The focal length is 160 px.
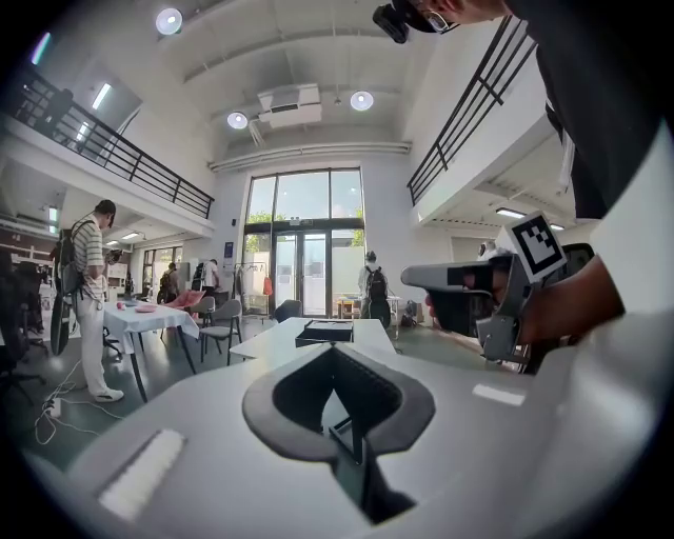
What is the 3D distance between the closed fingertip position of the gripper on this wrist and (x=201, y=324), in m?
2.535

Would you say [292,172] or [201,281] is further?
[292,172]

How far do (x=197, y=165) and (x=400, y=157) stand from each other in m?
6.273

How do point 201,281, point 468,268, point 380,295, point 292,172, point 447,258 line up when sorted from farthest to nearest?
point 292,172 > point 447,258 > point 201,281 > point 380,295 > point 468,268

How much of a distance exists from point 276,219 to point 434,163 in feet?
14.159

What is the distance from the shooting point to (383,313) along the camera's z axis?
2364 millimetres

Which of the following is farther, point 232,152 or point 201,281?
point 232,152

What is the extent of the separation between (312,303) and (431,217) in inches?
141.55

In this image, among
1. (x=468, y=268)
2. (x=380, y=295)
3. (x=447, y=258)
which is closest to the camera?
(x=468, y=268)

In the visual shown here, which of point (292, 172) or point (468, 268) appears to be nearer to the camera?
point (468, 268)

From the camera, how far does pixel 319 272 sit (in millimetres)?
4240

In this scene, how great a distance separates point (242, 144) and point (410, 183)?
18.353 ft

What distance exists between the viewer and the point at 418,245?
393.8 centimetres

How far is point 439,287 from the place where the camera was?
16.4 cm

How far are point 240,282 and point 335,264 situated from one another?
2.644 m

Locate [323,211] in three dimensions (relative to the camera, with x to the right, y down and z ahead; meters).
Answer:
(-0.250, -1.621, 4.408)

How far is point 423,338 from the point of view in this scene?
9.410 ft

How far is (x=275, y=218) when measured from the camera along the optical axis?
447.9 centimetres

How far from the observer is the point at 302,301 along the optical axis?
165.31 inches

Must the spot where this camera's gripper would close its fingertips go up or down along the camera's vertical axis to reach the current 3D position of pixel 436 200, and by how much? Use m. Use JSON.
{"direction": "up", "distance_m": 1.349}

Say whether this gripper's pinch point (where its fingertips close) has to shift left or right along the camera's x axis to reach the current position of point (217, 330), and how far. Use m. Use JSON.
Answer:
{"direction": "left", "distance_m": 1.428}

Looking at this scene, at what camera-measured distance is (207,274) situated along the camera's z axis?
11.293ft

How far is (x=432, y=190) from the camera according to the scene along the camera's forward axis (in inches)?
106.42

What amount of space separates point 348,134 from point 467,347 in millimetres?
6247

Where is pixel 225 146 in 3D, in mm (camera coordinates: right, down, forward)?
(-3835, -4355, 4259)

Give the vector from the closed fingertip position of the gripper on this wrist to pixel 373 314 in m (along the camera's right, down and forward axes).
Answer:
(0.620, 0.670, 2.248)

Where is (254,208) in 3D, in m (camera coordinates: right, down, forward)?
(-2.461, -1.848, 4.558)
